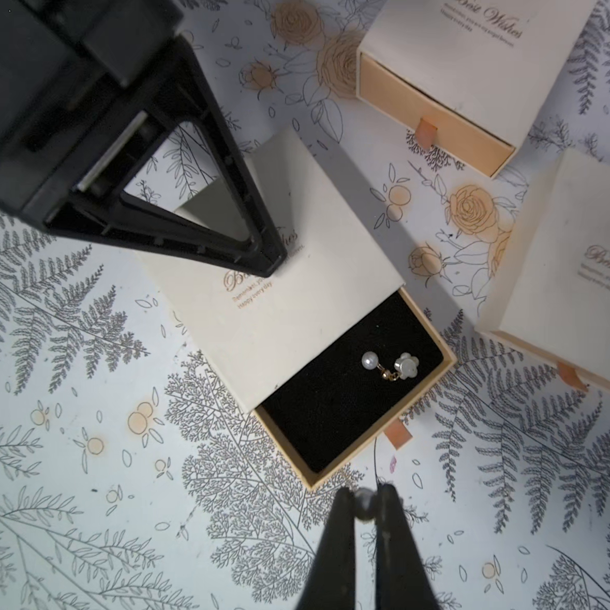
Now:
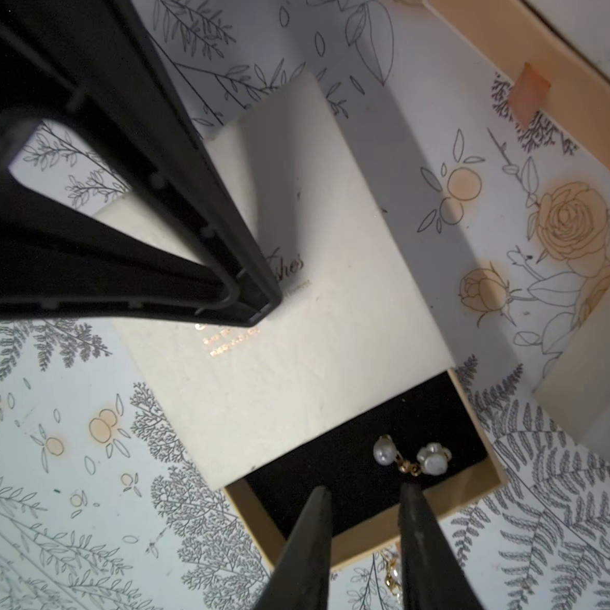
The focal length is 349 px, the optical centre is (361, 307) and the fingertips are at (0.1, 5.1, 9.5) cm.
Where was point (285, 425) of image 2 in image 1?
[296, 349]
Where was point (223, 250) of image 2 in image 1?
[255, 210]
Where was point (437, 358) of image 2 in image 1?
[393, 281]
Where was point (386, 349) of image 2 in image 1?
[359, 280]
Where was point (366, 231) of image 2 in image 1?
[336, 210]
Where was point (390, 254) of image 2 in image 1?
[357, 225]
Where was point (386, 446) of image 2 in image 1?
[371, 356]
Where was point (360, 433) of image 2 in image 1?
[351, 363]
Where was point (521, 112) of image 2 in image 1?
[425, 147]
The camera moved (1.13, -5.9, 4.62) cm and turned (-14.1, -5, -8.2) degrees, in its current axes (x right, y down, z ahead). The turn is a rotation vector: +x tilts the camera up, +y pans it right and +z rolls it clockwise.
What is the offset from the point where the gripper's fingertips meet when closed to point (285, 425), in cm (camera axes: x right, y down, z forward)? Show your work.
In image 1: (296, 349)
Lens distortion: small
With the camera's turn undone = (296, 349) rotated by (14.1, 5, 8.2) degrees = (328, 255)
Parallax in y = 255 - 425 = -170 px
Pixels from centre = 255 - 307 = -52 px
Depth = (focal length * move down - pixels from centre * move ahead) / parallax = (349 * (-5.9) - (-52) * 4.62) / (-170) = (-2059.1 - (-240.24)) / (-170) = -1818.86 / (-170) = 10.7 cm
Right of the camera ≈ -2.3 cm
Down from the camera ≈ 3.4 cm
Offset = (right, down, depth) - fingertips = (-2.3, 3.4, 10.7) - (0.1, 5.1, 9.5) = (-2.4, -1.7, 1.2) cm
Is that point where the fingertips would close? no
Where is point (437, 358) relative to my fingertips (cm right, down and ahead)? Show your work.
In image 1: (393, 281)
Lens distortion: small
With the camera's turn undone = (393, 281) rotated by (14.1, 5, 8.2) degrees = (436, 198)
Parallax in y = 198 - 358 = -160 px
Pixels from centre = 198 - 307 = -109 px
Depth = (focal length * move down - pixels from centre * move ahead) / parallax = (349 * (-5.9) - (-109) * 4.62) / (-160) = (-2059.1 - (-503.58)) / (-160) = -1555.52 / (-160) = 9.7 cm
Right of the camera = (x - centre x) * depth / focal length = (437 - 361) * 9.7 / 349 = 2.1 cm
Down from the camera = (y - centre y) * depth / focal length = (358 - 307) * 9.7 / 349 = 1.4 cm
Offset = (right, down, depth) - fingertips = (2.1, 1.4, 9.7) - (0.1, 5.1, 9.5) = (2.0, -3.7, 0.2) cm
Is that point where the fingertips would close? no
